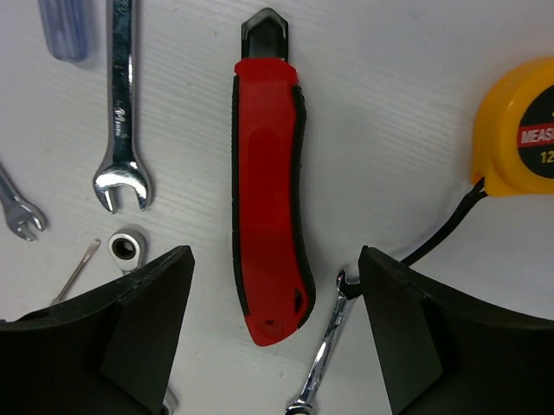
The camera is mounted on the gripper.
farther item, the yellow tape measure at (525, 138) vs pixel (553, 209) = pixel (553, 209)
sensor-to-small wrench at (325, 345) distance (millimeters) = 201
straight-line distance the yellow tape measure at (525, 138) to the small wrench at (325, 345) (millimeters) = 146
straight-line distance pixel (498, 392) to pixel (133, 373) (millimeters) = 83
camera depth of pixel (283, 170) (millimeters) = 149
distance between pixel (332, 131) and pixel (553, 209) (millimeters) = 114
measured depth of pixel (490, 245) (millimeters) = 172
